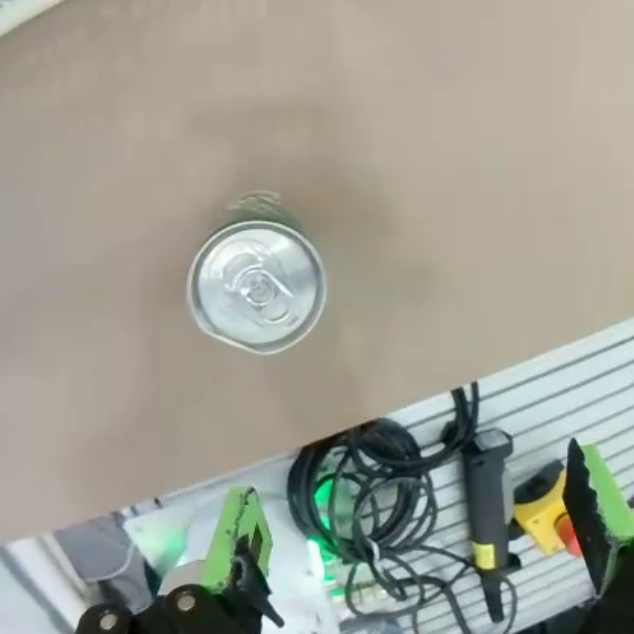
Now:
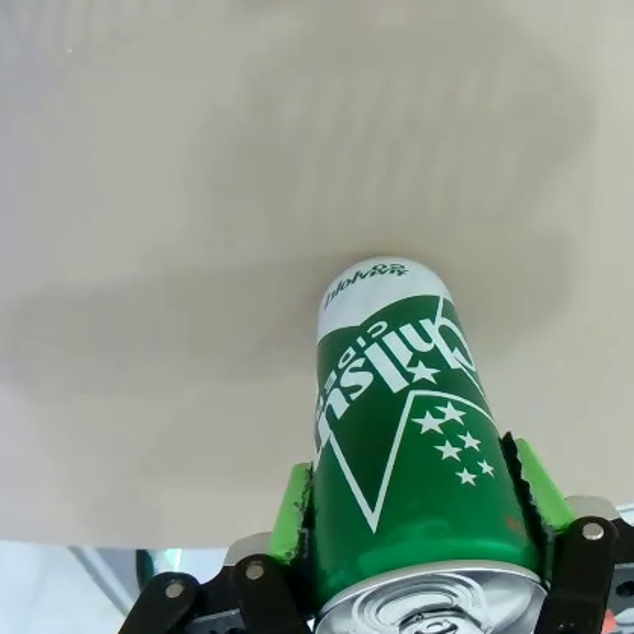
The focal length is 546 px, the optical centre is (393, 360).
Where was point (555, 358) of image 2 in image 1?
[397, 240]
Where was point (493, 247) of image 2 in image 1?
[324, 171]
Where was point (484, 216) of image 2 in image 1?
[311, 152]
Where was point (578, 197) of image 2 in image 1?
[368, 125]
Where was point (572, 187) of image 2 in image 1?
[361, 119]
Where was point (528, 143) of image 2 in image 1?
[324, 101]
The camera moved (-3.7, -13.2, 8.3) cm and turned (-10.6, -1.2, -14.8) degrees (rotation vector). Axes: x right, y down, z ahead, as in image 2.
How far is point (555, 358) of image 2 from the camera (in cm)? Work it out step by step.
Same point in image 1: (397, 240)
Lens distortion: small
Without the rotation = (397, 240) rotated by (10.6, 1.2, 14.8) degrees = (455, 136)
Shift in y = 136 - 358 = -222 px
Pixels from centre = 136 - 360 = -224 px
Depth = (focal length * move down - pixels from centre * move ahead) / shift = (546 * (-13.2) - (-224) * 8.3) / (-222) = (-7207.2 - (-1859.2)) / (-222) = -5348 / (-222) = 24.1 cm
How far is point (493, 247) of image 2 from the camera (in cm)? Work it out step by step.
Same point in image 1: (324, 171)
Lens distortion: too large to triangulate
Depth ~ 20.6 cm
